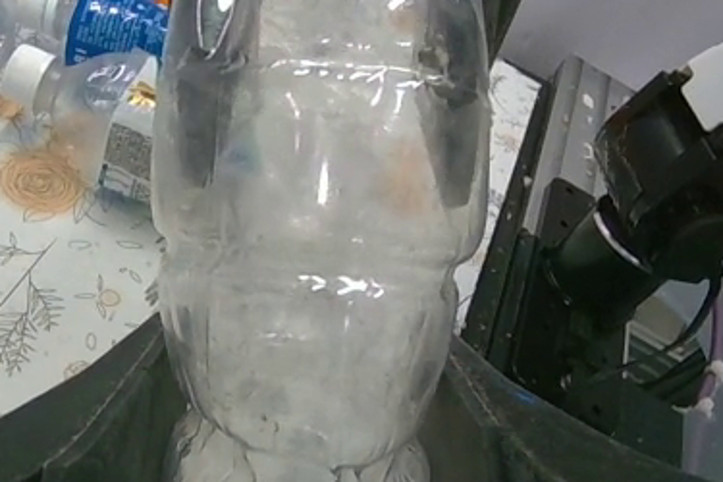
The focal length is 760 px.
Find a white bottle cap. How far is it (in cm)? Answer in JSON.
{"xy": [26, 70], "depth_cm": 37.0}
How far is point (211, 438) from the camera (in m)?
0.107
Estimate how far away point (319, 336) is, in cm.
10.0
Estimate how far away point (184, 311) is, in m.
0.107
